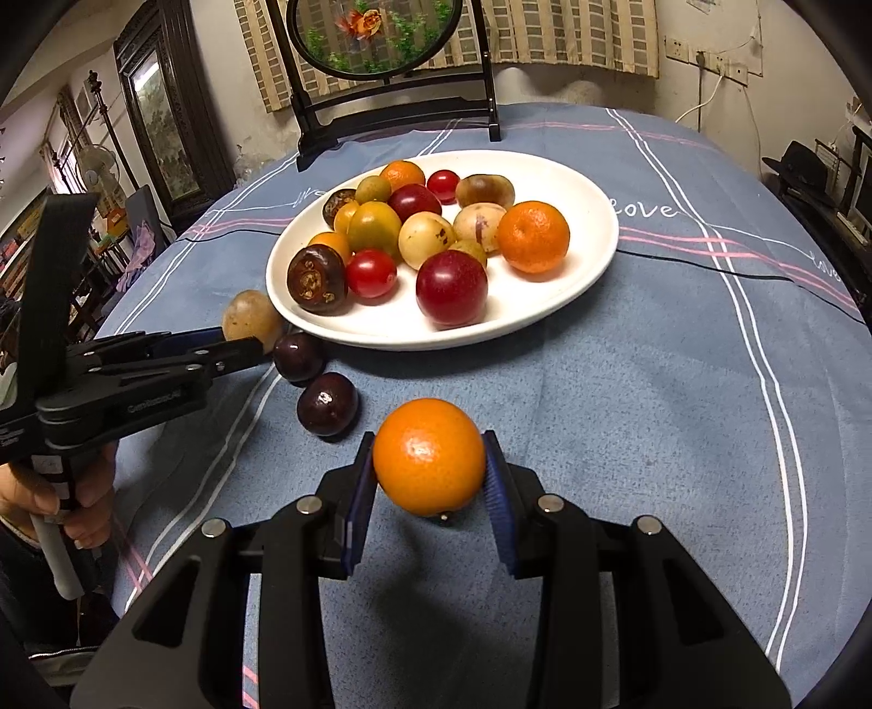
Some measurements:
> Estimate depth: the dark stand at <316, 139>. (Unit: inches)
20.4 inches, roughly.
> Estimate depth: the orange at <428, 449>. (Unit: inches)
3.8 inches, roughly.
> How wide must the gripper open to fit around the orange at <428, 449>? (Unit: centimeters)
Maybe 3.5 centimeters.
